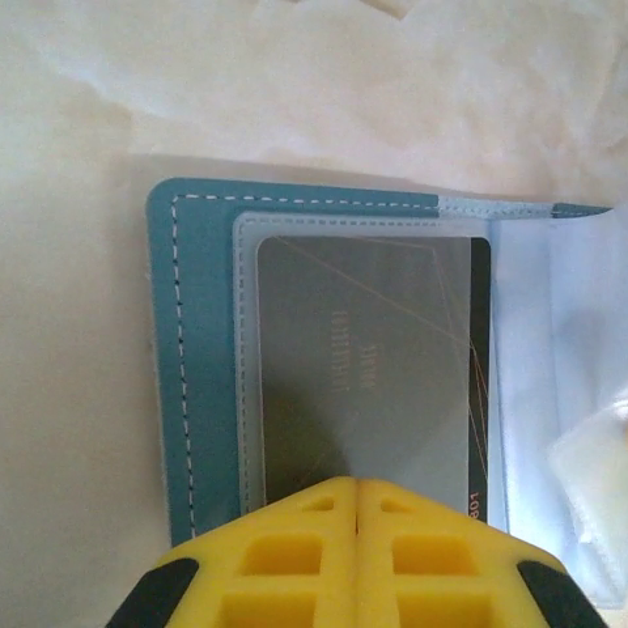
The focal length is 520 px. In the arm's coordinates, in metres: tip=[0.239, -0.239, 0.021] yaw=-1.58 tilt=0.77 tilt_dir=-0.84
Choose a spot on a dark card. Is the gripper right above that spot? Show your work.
Dark card: pixel (361, 366)
Spot straight below the gripper: (335, 496)
Gap right in the picture: about 0.005 m
Gap up in the picture: about 0.025 m
Picture right, in the arm's axes = (cos(yaw), sin(yaw)) = (cos(-1.58), sin(-1.58)) = (-0.009, -1.000)
Picture up, in the arm's axes = (-sin(yaw), cos(yaw)) = (1.000, -0.009)
Move = gap right * picture right + gap up * picture up = 0.005 * (-0.009, -1.000) + 0.025 * (1.000, -0.009) = (0.025, -0.005) m
New position = tip + move = (0.239, -0.239) + (0.025, -0.005) = (0.264, -0.244) m
Length of the move = sqrt(0.025^2 + (-0.005)^2) = 0.025 m
Lined up (within 0.02 m)? 0.025 >= 0.02, so no
